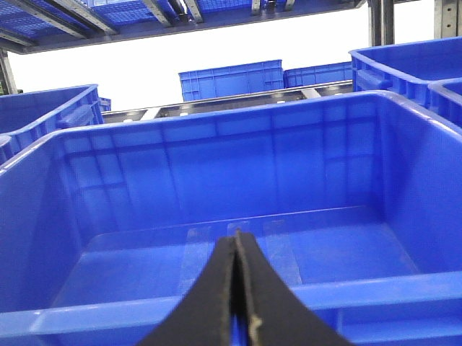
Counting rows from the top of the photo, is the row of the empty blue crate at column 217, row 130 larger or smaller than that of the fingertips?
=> smaller
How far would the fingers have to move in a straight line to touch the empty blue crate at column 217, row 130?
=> 0.343m
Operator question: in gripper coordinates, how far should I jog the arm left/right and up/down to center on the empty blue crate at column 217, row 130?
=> left: 0.020m, then down: 0.046m
